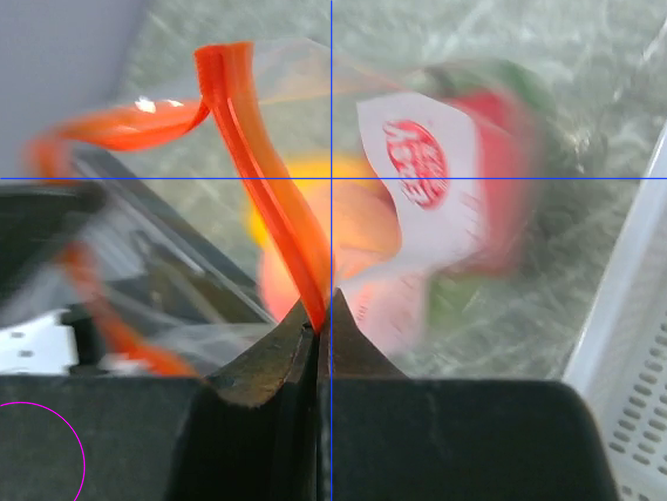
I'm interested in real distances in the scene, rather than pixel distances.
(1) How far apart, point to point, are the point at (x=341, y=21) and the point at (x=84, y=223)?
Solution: 32.4 cm
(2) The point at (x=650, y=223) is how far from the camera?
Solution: 23.0 cm
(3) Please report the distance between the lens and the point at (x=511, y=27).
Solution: 35.1 cm
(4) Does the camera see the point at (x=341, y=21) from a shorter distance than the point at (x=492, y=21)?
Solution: Nope
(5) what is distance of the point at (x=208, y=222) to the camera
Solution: 52.5 cm
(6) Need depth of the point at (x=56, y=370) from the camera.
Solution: 39.5 cm
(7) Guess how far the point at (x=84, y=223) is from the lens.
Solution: 19.8 cm
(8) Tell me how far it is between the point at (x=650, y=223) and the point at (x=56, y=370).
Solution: 44.6 cm
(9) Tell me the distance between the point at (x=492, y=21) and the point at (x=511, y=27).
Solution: 1.6 cm
